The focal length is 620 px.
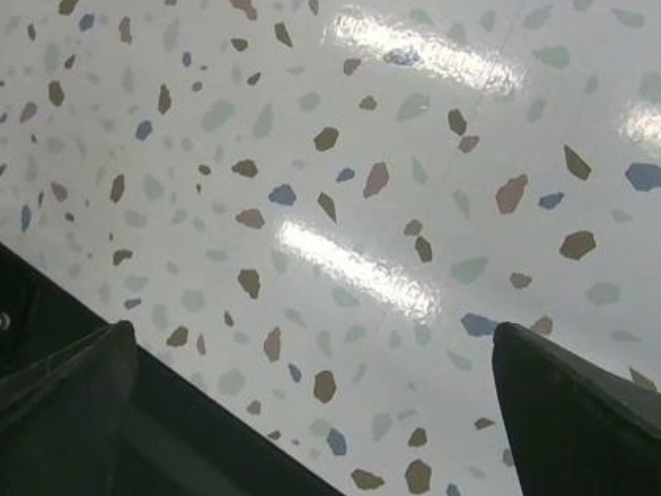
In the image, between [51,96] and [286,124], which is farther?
[51,96]

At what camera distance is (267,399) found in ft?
1.208

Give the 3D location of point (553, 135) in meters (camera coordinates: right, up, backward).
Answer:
(0.105, 0.053, -0.293)

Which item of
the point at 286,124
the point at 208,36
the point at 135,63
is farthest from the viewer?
the point at 135,63

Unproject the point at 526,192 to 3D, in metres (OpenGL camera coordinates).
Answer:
(0.094, 0.027, -0.299)

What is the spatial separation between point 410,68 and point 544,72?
68 mm

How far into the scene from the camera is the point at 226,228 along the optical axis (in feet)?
1.255

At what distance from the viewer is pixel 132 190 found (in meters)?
0.420

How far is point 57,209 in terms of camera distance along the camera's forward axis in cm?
45.6

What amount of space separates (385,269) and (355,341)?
4.4cm

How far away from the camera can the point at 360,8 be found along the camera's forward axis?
0.340 meters

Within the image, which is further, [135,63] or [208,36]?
[135,63]

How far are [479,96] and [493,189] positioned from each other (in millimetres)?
47

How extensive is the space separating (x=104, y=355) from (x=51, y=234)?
1.225ft

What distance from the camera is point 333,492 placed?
0.346 metres

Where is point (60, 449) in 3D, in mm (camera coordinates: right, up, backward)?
(-46, -35, -104)

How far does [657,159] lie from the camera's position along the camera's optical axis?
27.2 cm

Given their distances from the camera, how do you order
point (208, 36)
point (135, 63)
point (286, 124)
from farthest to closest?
point (135, 63) > point (208, 36) > point (286, 124)

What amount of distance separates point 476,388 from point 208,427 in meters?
0.175

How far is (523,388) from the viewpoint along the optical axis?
0.419 ft

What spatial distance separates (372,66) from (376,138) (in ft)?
0.128

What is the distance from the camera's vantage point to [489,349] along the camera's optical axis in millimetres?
307

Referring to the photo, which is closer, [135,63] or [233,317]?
[233,317]
